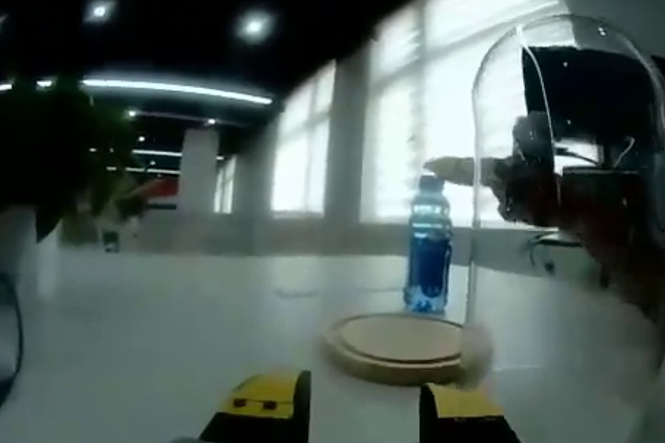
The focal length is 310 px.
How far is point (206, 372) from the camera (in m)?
0.213
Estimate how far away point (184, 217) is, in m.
0.988
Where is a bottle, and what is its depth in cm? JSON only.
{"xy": [430, 221], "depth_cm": 46.2}
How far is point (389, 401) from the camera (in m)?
0.204
